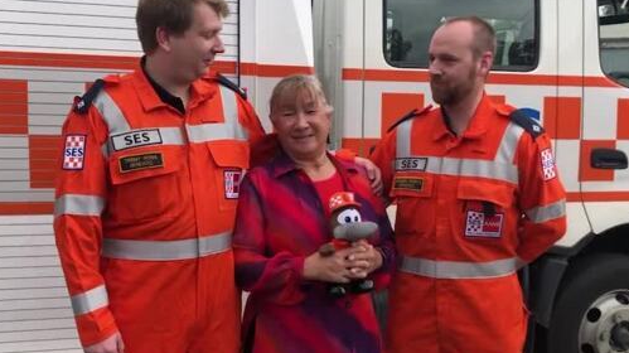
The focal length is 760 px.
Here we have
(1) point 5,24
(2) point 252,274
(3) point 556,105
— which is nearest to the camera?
(2) point 252,274

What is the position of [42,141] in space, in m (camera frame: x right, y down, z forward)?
(-1.02, -0.13, 2.88)

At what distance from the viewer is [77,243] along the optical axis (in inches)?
80.4

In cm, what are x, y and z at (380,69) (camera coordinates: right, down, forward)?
(30, -48, 344)

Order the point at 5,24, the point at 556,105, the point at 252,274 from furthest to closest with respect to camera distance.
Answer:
the point at 556,105
the point at 5,24
the point at 252,274

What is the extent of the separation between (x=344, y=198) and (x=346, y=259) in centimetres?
19

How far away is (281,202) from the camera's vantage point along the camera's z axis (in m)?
2.21

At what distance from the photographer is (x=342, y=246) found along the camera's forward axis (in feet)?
6.96

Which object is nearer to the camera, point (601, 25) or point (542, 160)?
point (542, 160)

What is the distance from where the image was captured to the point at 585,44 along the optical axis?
367 centimetres

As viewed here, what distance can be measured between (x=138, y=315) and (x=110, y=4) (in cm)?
131

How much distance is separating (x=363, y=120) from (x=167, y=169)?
1.47 metres

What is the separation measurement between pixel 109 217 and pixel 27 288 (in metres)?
1.00

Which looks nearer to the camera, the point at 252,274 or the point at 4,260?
the point at 252,274

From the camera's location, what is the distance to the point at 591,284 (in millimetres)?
3799

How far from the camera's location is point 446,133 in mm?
2388

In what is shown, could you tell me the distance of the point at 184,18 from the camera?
207 centimetres

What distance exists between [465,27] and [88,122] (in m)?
1.14

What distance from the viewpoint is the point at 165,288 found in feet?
7.04

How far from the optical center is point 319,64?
381 cm

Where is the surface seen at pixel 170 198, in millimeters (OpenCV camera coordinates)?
(-400, 62, 2124)

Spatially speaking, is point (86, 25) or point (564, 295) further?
point (564, 295)

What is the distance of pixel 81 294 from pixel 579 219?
101 inches
